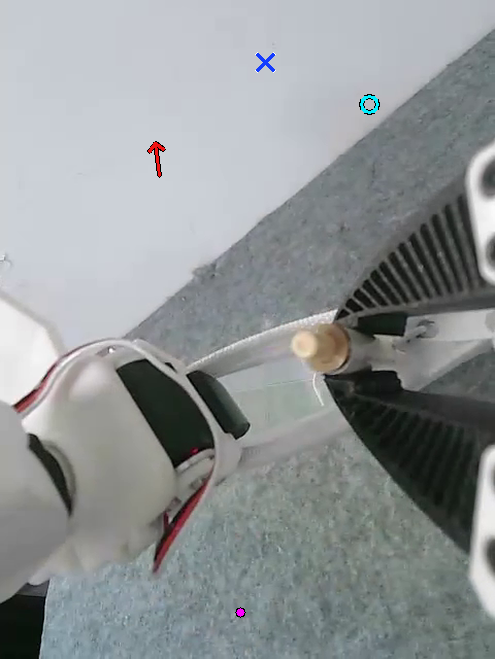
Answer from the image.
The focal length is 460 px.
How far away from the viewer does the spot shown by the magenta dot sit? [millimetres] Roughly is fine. 314 mm
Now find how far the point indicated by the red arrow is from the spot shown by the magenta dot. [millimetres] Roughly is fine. 380 mm
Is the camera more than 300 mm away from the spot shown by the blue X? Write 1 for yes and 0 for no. 1
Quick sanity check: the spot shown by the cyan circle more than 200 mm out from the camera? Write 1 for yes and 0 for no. 1
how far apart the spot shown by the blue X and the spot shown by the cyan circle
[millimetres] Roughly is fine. 102 mm
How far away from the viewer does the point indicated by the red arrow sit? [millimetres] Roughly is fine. 420 mm
